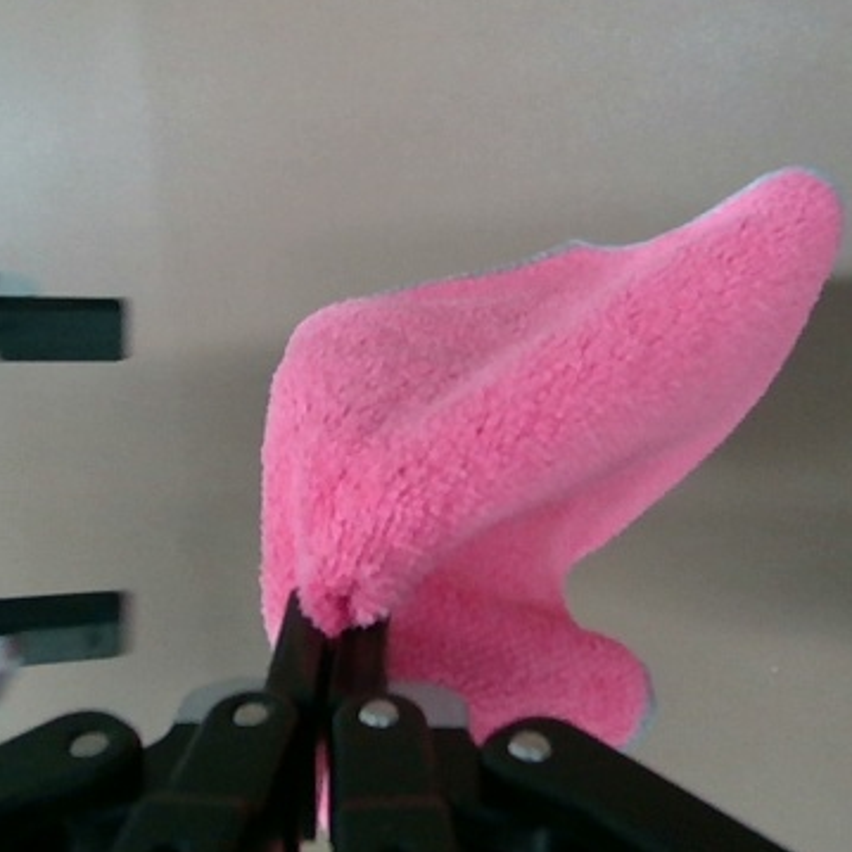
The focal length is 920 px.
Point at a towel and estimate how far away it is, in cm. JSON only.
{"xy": [471, 428], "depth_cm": 16.2}
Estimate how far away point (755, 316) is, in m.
0.17
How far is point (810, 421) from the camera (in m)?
0.42
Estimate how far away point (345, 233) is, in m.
0.53
